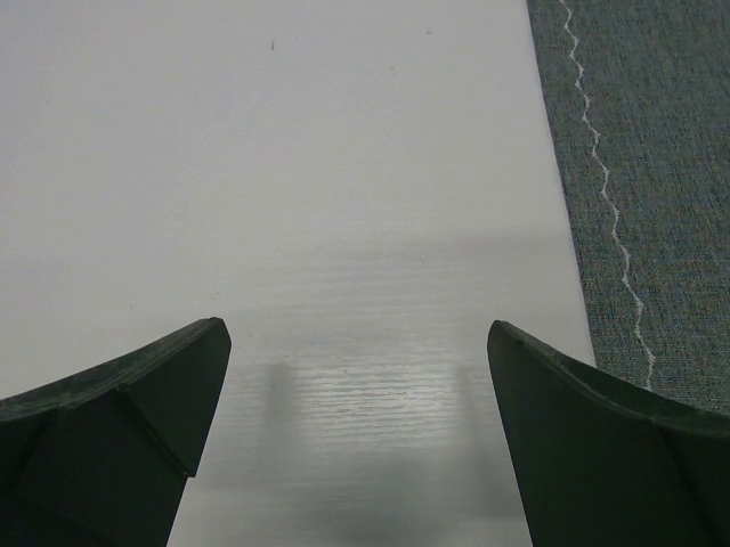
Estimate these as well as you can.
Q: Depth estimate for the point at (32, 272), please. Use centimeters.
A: 21.3 centimeters
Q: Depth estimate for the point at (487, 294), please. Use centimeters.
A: 19.9 centimeters
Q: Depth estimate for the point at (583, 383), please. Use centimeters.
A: 9.0 centimeters
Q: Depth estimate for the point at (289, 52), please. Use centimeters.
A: 25.8 centimeters
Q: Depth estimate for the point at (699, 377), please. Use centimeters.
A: 18.0 centimeters
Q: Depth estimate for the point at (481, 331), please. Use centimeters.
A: 19.3 centimeters
